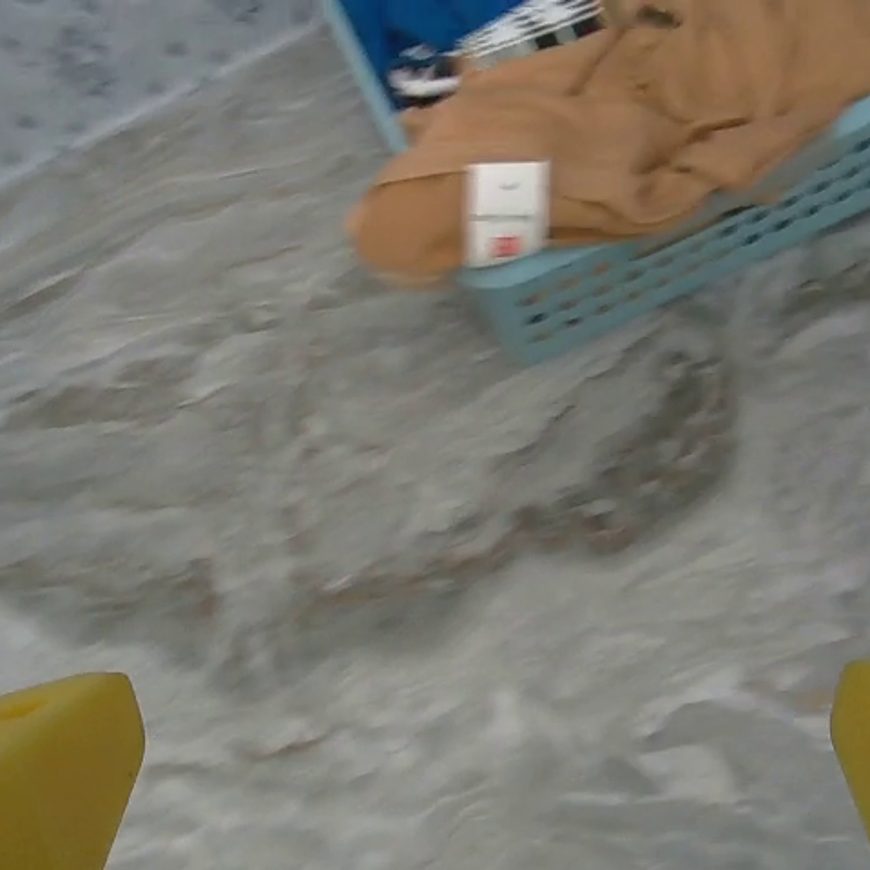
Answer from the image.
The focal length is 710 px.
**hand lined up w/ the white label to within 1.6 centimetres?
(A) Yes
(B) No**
B

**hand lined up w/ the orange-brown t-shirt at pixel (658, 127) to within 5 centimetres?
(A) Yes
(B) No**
B

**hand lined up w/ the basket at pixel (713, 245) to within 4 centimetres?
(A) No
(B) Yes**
A

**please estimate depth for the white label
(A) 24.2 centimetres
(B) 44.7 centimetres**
A

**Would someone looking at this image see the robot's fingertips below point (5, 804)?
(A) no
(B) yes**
A

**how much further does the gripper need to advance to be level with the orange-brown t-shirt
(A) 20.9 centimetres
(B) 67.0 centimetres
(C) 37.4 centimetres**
A

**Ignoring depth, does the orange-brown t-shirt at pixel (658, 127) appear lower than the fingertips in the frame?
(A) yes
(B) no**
B

